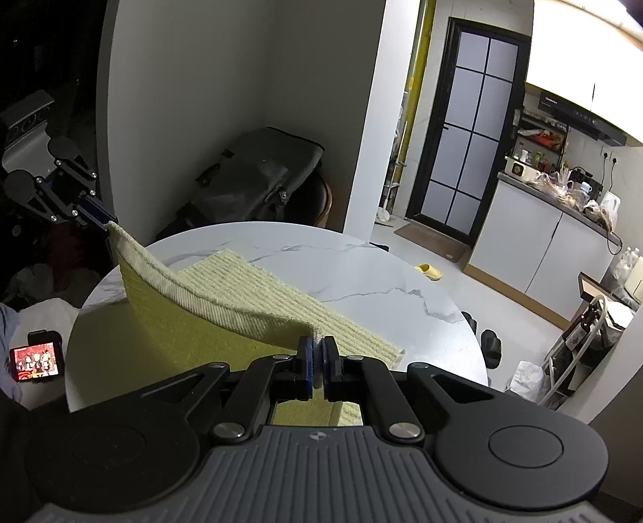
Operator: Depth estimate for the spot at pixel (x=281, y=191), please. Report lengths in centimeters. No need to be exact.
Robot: The camera is 85 centimeters from the spot at pixel (x=281, y=191).
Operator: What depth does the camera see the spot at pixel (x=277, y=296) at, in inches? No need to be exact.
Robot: It's roughly 16 inches from the lens.
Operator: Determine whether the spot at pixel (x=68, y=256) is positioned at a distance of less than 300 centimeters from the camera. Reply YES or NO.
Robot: YES
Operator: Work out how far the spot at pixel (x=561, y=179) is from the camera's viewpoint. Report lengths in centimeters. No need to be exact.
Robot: Roughly 145 centimeters.
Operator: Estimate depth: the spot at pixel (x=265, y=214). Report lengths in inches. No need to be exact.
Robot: 34 inches or so.
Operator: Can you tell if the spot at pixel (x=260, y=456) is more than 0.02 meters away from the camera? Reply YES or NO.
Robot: YES
